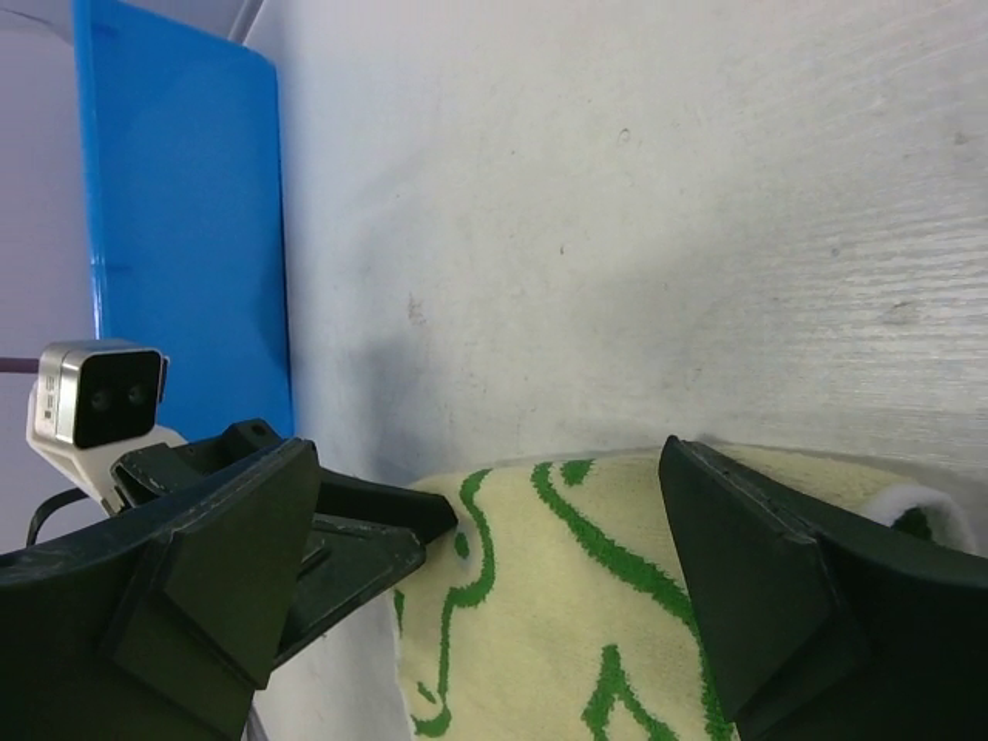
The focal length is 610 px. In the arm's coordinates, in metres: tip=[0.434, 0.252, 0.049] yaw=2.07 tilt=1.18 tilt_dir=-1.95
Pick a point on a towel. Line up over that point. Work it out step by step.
Towel: at (547, 625)
Spot straight below the gripper: (618, 427)
Error right in the picture ~ -0.027 m
Error up in the picture ~ -0.070 m
Picture right, in the arm's axes = (cos(yaw), sin(yaw)) = (cos(2.07), sin(2.07)) = (-0.479, 0.878)
Picture up, in the arm's axes = (-sin(yaw), cos(yaw)) = (-0.878, -0.479)
Move = error right * picture right + error up * picture up = -0.027 * (-0.479, 0.878) + (-0.070) * (-0.878, -0.479) = (0.074, 0.010) m
Target = tip + move = (0.434, 0.252) + (0.074, 0.010) = (0.508, 0.262) m
Distance to move = sqrt(0.074**2 + 0.010**2) = 0.075 m
Lined up before moving (within 0.02 m)? 0.075 >= 0.02, so no
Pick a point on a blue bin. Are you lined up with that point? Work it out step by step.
Blue bin: at (176, 101)
Spot straight below the gripper: (618, 427)
Error right in the picture ~ -0.348 m
Error up in the picture ~ 0.181 m
Picture right, in the arm's axes = (cos(yaw), sin(yaw)) = (cos(2.07), sin(2.07)) = (-0.479, 0.878)
Picture up, in the arm's axes = (-sin(yaw), cos(yaw)) = (-0.878, -0.479)
Move = error right * picture right + error up * picture up = -0.348 * (-0.479, 0.878) + 0.181 * (-0.878, -0.479) = (0.008, -0.392) m
Target = tip + move = (0.434, 0.252) + (0.008, -0.392) = (0.442, -0.140) m
Distance to move = sqrt(0.008**2 + (-0.392)**2) = 0.392 m
Lined up (within 0.02 m)? 0.392 >= 0.02, so no
